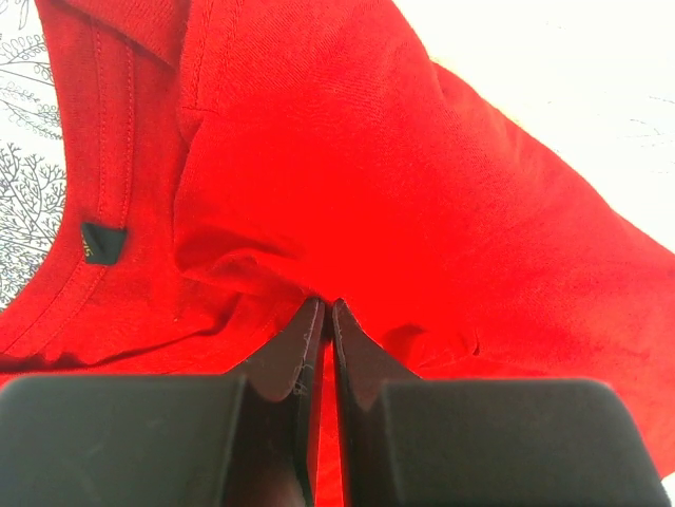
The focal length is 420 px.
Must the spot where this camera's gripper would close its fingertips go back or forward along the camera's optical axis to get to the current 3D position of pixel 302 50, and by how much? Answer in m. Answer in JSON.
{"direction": "back", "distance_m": 0.021}

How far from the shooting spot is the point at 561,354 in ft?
0.83

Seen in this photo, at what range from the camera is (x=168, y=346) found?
0.654ft

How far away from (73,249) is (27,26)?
0.08 meters

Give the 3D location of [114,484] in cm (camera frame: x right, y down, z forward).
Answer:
(-1.5, 1.6, 2.9)

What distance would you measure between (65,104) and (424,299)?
6.93 inches

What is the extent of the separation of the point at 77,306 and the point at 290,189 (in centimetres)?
10.5

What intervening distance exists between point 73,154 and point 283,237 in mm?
81

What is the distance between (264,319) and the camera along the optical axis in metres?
0.20

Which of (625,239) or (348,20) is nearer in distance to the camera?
(348,20)

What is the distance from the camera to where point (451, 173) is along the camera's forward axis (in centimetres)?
16.9

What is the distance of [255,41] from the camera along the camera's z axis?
0.12m

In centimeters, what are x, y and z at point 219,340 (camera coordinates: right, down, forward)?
(-5.4, 4.1, 20.3)

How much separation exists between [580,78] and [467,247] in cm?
8.4

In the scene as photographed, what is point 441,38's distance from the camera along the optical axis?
5.84 inches

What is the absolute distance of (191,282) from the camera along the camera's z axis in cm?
18.2

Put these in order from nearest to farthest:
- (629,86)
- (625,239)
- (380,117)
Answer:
(380,117) < (629,86) < (625,239)

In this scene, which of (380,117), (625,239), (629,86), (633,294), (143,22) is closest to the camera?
(143,22)

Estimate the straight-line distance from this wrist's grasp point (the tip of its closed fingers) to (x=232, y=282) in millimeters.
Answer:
52

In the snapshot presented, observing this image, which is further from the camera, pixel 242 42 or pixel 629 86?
pixel 629 86

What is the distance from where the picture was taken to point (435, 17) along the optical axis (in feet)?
0.47

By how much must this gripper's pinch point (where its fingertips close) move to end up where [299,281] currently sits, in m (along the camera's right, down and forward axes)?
(-0.012, -0.007, 0.037)

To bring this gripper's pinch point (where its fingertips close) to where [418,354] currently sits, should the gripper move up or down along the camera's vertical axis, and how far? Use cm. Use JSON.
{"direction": "down", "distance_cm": 3.8}

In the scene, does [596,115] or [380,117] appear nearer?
[380,117]

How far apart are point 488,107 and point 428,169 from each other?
34mm

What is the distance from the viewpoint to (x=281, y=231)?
0.17 metres

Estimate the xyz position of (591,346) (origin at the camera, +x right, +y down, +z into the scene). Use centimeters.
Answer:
(16.4, 5.6, 25.7)
